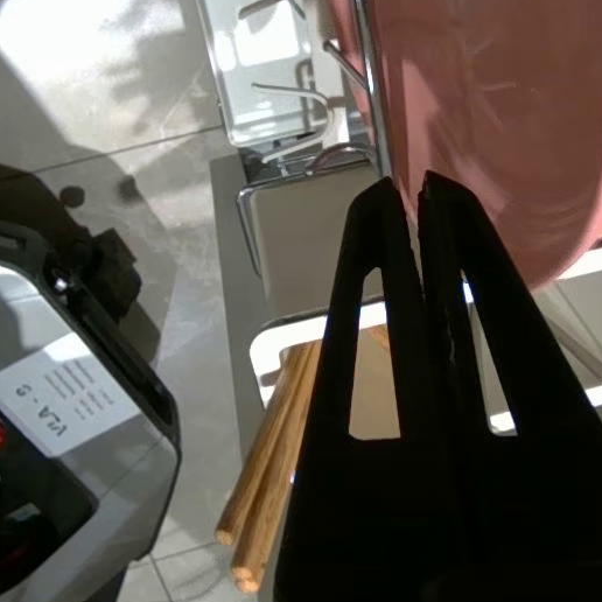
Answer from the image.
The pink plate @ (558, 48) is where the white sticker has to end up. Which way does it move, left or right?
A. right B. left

A

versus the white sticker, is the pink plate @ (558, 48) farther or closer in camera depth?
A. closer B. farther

A

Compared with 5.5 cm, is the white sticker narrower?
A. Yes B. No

B

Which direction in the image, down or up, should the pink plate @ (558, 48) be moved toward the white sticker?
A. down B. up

A

